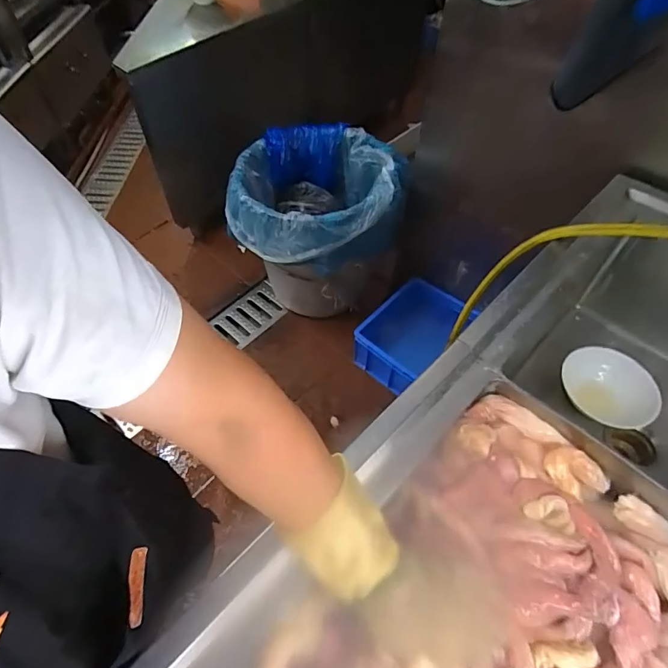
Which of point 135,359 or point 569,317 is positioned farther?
point 569,317

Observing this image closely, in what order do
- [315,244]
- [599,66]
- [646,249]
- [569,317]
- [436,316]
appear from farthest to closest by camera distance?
[436,316], [315,244], [569,317], [646,249], [599,66]

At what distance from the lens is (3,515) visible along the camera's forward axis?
24.1cm

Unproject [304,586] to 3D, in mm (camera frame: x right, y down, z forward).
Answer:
(-36, 299, 534)

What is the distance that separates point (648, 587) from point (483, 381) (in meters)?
0.30

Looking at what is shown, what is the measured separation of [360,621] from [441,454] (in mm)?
225

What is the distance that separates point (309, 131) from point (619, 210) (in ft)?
3.30

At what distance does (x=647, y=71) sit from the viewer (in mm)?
862

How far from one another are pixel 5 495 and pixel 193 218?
1.62 metres

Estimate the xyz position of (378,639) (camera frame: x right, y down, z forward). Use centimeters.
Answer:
(4.6, 33.3, 49.8)

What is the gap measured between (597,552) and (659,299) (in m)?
0.70

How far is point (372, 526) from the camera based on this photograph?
0.45m

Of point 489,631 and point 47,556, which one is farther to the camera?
point 489,631

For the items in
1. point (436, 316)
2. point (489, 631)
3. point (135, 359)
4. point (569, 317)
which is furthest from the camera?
point (436, 316)

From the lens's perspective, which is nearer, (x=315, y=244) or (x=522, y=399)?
(x=522, y=399)

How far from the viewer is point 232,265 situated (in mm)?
1778

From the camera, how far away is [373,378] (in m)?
1.61

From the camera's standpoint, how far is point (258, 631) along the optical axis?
0.51m

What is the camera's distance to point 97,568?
0.38 metres

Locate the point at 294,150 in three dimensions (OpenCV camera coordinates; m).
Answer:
(-0.146, -0.672, 1.562)

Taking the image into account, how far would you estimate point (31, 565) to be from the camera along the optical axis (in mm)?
275

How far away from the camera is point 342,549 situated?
402mm

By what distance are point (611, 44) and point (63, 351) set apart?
101.0 cm
